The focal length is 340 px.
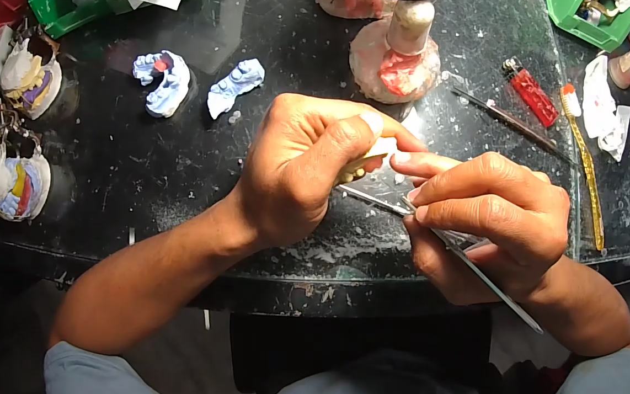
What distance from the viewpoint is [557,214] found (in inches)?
5.85

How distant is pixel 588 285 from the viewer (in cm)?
21.5

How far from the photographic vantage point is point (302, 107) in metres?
0.184

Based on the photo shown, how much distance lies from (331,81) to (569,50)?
306 millimetres

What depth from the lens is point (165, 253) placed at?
0.696 feet

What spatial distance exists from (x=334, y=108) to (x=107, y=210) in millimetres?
253

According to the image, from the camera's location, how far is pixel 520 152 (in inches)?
11.57

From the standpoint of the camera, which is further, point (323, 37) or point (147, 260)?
point (323, 37)

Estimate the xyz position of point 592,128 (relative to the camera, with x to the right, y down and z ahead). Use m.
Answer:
(0.315, -0.075, 0.284)

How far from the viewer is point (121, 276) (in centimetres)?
21.5

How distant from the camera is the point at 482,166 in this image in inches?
6.21

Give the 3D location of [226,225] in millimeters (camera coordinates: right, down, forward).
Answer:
(-55, 18, 205)

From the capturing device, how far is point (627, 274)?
27.9 centimetres

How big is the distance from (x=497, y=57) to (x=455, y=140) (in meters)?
0.115

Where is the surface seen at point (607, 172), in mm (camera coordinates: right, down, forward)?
(346, -25, 290)

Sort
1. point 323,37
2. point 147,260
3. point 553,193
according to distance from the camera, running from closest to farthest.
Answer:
point 553,193 < point 147,260 < point 323,37

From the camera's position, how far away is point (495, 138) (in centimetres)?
29.5

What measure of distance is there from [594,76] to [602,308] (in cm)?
27.7

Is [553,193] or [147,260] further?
[147,260]

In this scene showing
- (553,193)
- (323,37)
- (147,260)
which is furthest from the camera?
(323,37)

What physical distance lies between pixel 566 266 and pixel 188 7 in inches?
17.46

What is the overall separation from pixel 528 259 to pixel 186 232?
205 millimetres
